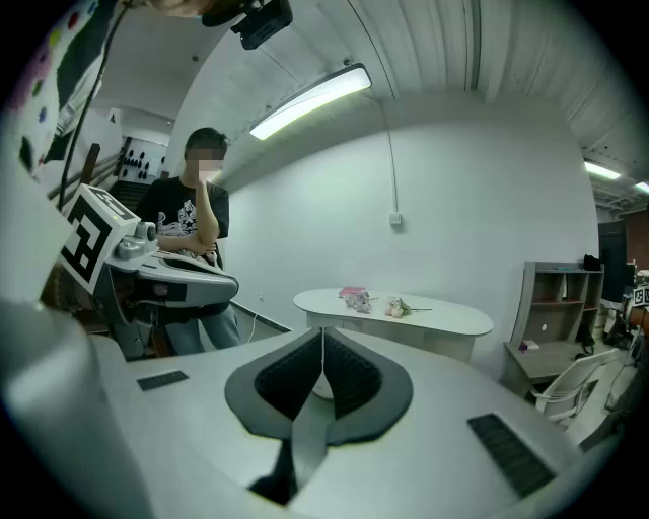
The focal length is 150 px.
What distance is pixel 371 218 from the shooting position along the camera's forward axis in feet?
4.02

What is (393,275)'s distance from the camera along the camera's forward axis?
1.13m

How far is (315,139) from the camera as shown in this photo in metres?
1.54

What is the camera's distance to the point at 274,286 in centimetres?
190.9

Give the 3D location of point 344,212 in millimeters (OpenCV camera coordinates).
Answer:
(166, -397, 1362)

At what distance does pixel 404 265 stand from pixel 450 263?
1.108 ft

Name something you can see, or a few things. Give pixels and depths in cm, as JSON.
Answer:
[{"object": "table", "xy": [446, 316], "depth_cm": 63.1}]

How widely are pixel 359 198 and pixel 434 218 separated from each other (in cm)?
63.0

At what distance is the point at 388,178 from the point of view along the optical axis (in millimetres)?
1136

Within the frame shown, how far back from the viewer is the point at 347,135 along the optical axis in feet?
4.36

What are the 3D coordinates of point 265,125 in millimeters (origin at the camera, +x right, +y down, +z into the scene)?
(-562, -1211, 1112)

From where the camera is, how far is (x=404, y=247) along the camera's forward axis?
3.569ft

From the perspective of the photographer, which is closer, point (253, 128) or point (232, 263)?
point (253, 128)

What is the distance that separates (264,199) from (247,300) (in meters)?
1.60

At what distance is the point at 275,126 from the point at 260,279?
6.133ft

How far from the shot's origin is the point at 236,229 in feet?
8.19

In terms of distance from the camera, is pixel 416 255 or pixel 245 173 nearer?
pixel 416 255

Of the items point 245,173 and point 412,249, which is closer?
point 412,249
